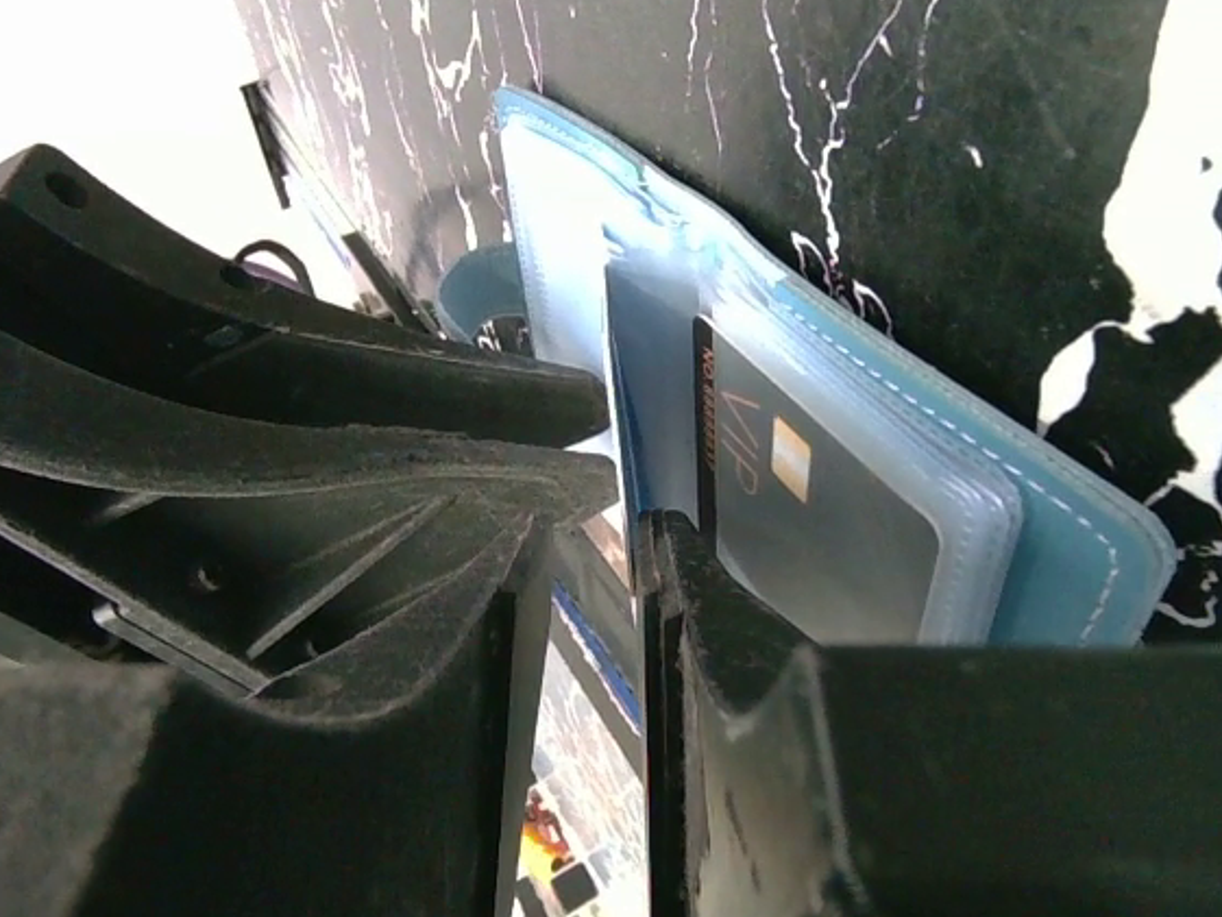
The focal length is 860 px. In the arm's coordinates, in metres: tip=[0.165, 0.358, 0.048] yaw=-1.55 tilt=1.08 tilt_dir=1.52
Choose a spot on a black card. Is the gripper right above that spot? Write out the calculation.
Black card: pixel (809, 528)
Going straight down, the gripper lands at: (693, 480)
Error right in the image ≈ 0.028 m
Error up in the image ≈ 0.017 m, ignoring height (the point only appears below the landing spot because of the viewpoint)
Image right, in the arm's axes = (cos(yaw), sin(yaw)) = (cos(-1.55), sin(-1.55)) = (0.021, -1.000)
Image up, in the arm's axes = (-sin(yaw), cos(yaw)) = (1.000, 0.021)
Move = error right × image right + error up × image up = 0.028 × (0.021, -1.000) + 0.017 × (1.000, 0.021) = (0.018, -0.028) m
Goal = tip + move = (0.165, 0.358) + (0.018, -0.028) = (0.183, 0.330) m
Length of the move = √(0.018² + (-0.028)²) = 0.033 m
Lined up (within 0.02 m)? 0.033 ≥ 0.02, so no
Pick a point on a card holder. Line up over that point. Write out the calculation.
Card holder: pixel (617, 238)
Going straight down, the gripper lands at: (693, 480)
Error right in the image ≈ -0.031 m
Error up in the image ≈ 0.033 m
Image right, in the arm's axes = (cos(yaw), sin(yaw)) = (cos(-1.55), sin(-1.55)) = (0.021, -1.000)
Image up, in the arm's axes = (-sin(yaw), cos(yaw)) = (1.000, 0.021)
Move = error right × image right + error up × image up = -0.031 × (0.021, -1.000) + 0.033 × (1.000, 0.021) = (0.032, 0.032) m
Goal = tip + move = (0.165, 0.358) + (0.032, 0.032) = (0.197, 0.390) m
Length of the move = √(0.032² + 0.032²) = 0.045 m
Lined up to begin with (within 0.02 m)? 0.045 ≥ 0.02, so no
